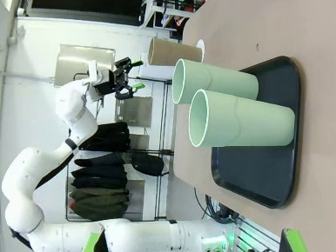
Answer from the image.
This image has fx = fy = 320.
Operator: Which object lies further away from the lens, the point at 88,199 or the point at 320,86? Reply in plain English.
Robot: The point at 88,199 sits farther back.
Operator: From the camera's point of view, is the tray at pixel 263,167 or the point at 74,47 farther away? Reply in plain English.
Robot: It's the point at 74,47.
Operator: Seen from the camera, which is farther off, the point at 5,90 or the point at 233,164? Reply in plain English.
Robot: The point at 5,90 is more distant.
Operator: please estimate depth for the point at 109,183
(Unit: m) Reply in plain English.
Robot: Approximately 3.94 meters.
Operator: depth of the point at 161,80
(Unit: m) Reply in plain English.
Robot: Around 4.34 meters.
